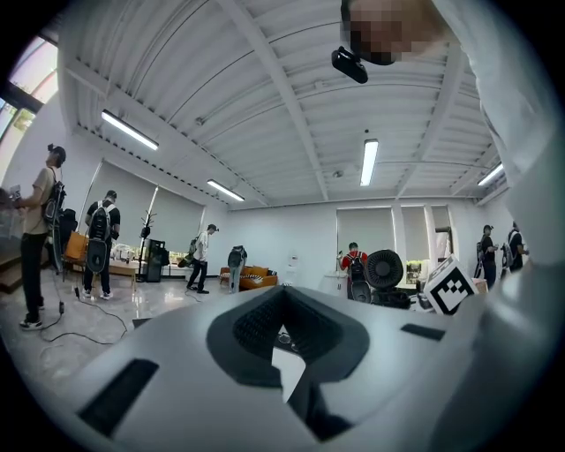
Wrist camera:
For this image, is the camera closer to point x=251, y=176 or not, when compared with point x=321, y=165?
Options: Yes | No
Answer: No
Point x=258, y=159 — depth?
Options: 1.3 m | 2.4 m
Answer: 2.4 m
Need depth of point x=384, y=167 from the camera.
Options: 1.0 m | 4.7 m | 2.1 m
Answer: 2.1 m
